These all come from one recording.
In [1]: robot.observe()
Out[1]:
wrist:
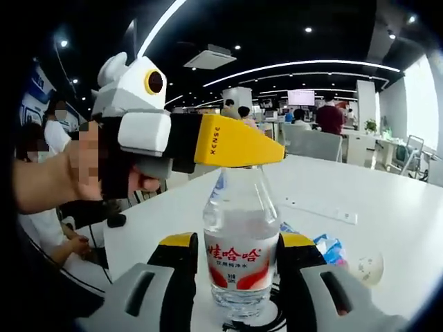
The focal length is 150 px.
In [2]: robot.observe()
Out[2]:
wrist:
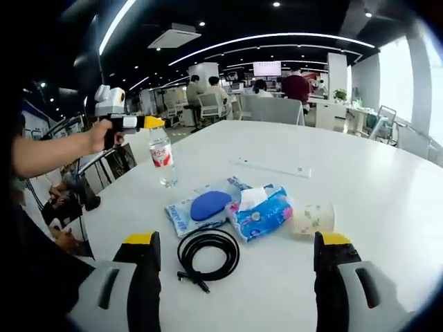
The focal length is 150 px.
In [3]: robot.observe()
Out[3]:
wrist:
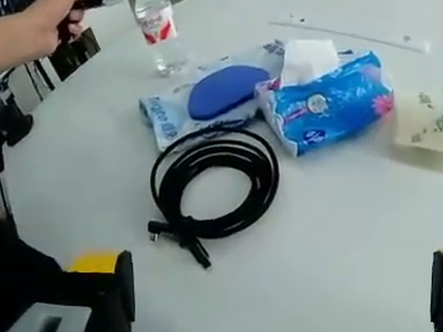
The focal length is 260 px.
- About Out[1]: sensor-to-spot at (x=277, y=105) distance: 11.7 feet
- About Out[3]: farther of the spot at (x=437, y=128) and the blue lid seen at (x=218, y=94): The blue lid seen at (x=218, y=94)
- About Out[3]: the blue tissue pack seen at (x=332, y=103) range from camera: 0.8 feet
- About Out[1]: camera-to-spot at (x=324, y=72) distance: 11.2 feet
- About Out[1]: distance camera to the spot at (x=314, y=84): 14.4 feet
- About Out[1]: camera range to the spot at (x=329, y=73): 11.0 feet
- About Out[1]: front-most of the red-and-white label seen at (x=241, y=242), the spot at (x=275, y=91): The red-and-white label seen at (x=241, y=242)
